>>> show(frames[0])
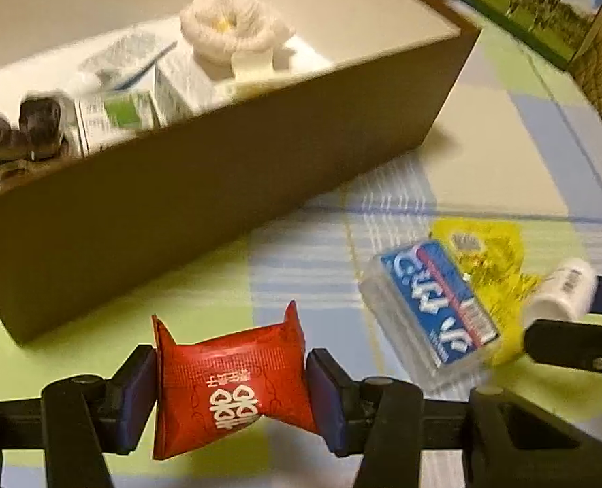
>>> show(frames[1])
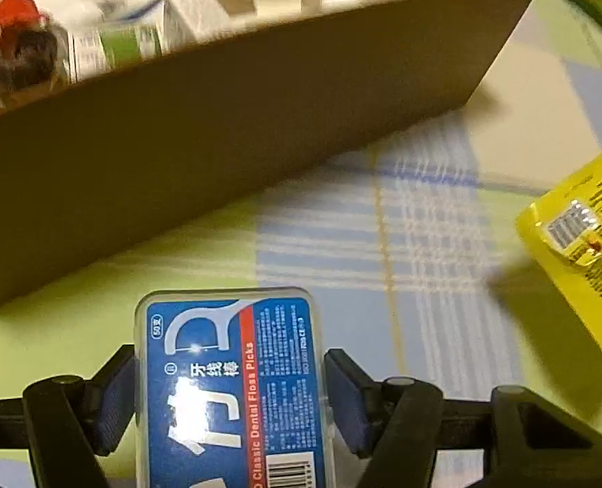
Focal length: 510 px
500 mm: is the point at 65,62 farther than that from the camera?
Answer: No.
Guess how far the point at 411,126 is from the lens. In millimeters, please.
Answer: 323 mm.
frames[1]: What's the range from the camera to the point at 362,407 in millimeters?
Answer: 109 mm.
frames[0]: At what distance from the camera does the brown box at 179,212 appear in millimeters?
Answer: 244 mm.
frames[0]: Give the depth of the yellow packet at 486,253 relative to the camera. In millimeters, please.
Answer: 347 mm.
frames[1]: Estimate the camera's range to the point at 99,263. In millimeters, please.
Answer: 228 mm.
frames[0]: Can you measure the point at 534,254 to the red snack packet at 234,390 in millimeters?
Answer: 313 mm.
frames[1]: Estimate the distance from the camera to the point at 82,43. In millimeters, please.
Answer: 250 mm.
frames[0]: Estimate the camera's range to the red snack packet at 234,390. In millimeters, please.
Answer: 139 mm.
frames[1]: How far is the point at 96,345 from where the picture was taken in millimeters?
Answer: 209 mm.
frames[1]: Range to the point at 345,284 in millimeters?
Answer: 257 mm.
